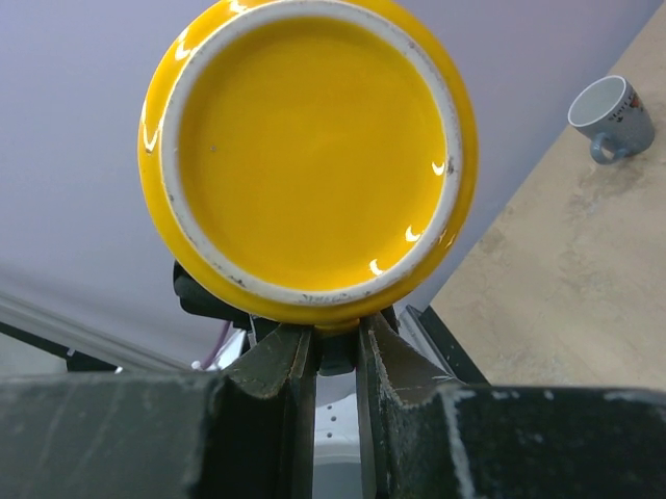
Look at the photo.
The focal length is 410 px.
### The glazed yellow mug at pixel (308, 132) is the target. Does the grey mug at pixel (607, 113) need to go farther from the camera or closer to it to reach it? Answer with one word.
closer

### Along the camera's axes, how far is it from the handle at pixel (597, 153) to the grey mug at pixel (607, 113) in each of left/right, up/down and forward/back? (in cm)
0 right / 4 up / 2 back

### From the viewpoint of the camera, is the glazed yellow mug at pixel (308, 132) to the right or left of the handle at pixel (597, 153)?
left

